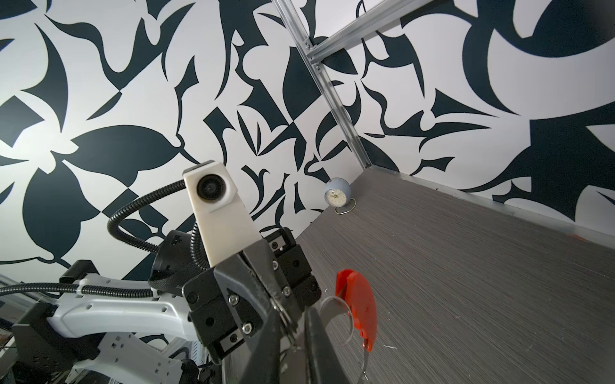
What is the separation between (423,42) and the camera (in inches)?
15.02

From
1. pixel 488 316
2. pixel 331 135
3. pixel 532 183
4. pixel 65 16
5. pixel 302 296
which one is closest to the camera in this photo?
pixel 302 296

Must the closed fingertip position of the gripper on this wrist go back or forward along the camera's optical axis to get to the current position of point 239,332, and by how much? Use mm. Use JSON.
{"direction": "forward", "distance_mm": 79}

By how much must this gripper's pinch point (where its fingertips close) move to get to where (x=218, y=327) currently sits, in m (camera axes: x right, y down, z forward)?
(-0.057, 0.045, 0.071)

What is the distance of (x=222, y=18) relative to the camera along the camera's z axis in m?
0.576

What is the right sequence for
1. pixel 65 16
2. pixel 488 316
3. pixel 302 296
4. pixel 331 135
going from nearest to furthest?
1. pixel 302 296
2. pixel 488 316
3. pixel 65 16
4. pixel 331 135

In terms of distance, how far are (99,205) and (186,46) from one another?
1.541 feet

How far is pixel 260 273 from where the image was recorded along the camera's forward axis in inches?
5.29

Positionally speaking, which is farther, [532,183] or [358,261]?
[358,261]

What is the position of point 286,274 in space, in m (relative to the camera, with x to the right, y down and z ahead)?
(-0.006, 0.068, 0.196)

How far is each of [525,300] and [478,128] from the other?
280 mm

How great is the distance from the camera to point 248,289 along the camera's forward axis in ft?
0.415

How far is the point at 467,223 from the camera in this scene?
453 mm

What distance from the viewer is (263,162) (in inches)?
28.43

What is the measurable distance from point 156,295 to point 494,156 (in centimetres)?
61.8

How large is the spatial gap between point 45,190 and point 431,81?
0.926m

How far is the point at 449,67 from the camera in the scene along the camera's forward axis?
1.234 ft

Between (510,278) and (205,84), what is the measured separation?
30.55 inches

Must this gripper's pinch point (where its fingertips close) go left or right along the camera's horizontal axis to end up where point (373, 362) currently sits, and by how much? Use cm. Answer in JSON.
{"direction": "right", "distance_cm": 14.6}

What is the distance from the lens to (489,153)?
1.373ft

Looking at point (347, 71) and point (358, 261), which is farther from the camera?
point (347, 71)

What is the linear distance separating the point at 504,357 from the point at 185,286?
43.2 cm

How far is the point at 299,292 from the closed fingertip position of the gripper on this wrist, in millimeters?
97

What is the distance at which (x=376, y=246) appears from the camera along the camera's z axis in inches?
21.58

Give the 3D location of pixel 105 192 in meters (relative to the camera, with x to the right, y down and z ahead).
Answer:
(-0.516, -0.005, 0.589)

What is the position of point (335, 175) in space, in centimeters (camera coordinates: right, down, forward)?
(16.2, -6.8, 83.8)
